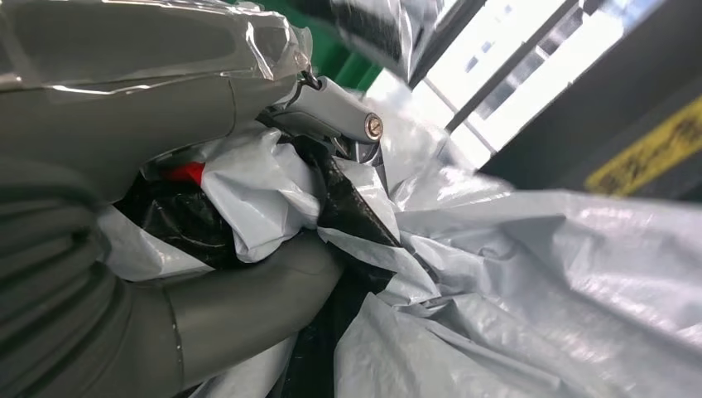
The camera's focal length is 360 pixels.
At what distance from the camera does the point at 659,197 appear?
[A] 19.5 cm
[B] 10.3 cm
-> A
